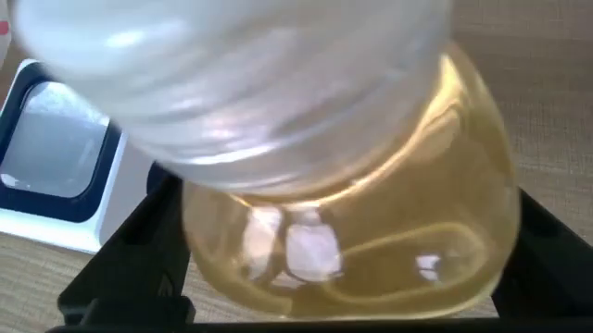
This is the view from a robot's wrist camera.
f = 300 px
Of the scanner @ x=46, y=157 and point x=535, y=19, the camera is closer to the scanner @ x=46, y=157.
Comparing point x=63, y=209 with point x=545, y=91, the object at greater depth is point x=545, y=91.
Along the camera's viewing axis, point x=524, y=30 is 26 centimeters out.
The range from the camera to point x=94, y=169 is 17 centimeters.
The image puts point x=502, y=73 at a depth of 24 centimeters.
The range from the camera to point x=565, y=89 is 23 centimeters.
The real-world distance between point x=565, y=89 and the scanner @ x=46, y=157 is approximately 36 centimeters.
Straight-line distance, point x=502, y=73 to point x=63, y=209: 32 centimeters.
